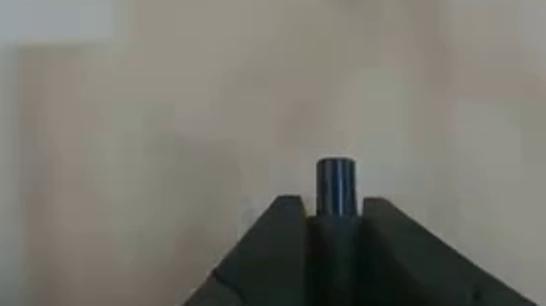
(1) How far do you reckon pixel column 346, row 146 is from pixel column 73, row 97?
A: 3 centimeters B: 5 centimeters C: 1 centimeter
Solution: B: 5 centimeters
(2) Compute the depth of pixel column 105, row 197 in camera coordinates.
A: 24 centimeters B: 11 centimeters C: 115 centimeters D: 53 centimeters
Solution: B: 11 centimeters
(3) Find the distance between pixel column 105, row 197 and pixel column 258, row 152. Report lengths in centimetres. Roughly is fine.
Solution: 3 centimeters.
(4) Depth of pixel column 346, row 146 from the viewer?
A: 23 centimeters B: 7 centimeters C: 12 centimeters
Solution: C: 12 centimeters
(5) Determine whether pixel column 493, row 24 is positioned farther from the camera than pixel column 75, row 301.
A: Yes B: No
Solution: A: Yes
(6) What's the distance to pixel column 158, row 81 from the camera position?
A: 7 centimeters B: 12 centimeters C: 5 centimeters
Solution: B: 12 centimeters
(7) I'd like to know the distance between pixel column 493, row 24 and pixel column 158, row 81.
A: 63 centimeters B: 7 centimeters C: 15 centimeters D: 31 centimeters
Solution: B: 7 centimeters
